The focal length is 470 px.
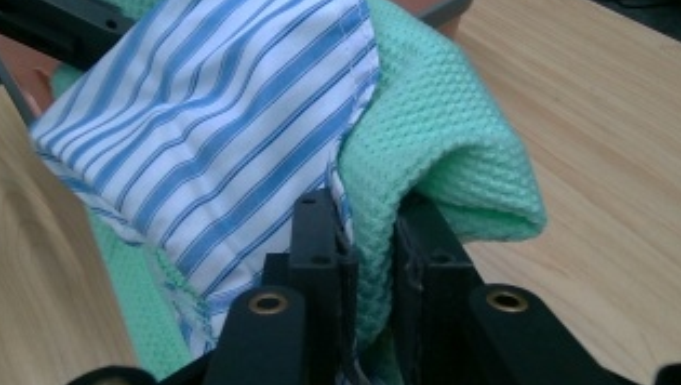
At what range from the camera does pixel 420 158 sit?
8.7cm

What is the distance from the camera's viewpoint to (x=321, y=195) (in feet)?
0.312

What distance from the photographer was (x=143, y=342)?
16.4 centimetres

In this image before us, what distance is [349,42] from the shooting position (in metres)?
0.098

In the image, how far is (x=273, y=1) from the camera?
0.350 ft

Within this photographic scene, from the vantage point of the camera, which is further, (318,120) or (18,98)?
(18,98)

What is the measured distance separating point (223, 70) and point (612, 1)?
187.4cm

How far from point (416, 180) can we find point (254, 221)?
37 mm

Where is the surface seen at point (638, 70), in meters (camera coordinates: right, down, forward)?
(0.232, -0.095, 0.373)

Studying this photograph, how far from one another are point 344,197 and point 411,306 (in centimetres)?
2.6

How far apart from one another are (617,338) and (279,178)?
0.229 meters

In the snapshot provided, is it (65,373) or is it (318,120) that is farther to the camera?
(65,373)

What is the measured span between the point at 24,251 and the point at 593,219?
0.350 metres

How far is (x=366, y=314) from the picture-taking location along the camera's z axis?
91 millimetres

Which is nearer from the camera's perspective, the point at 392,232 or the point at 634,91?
the point at 392,232

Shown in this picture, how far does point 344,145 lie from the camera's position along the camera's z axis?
0.097 meters

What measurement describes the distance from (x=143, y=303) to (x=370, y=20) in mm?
129

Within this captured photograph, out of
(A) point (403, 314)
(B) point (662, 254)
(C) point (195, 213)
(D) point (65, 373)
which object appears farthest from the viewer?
(B) point (662, 254)

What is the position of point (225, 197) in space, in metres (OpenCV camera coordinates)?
(-0.026, 0.001, 0.105)

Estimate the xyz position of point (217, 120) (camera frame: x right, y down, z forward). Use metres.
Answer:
(-0.029, -0.017, 0.108)

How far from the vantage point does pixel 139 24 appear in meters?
0.117

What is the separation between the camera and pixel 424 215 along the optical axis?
0.089m

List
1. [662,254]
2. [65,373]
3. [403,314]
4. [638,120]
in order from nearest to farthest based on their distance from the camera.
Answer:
[403,314] < [65,373] < [662,254] < [638,120]
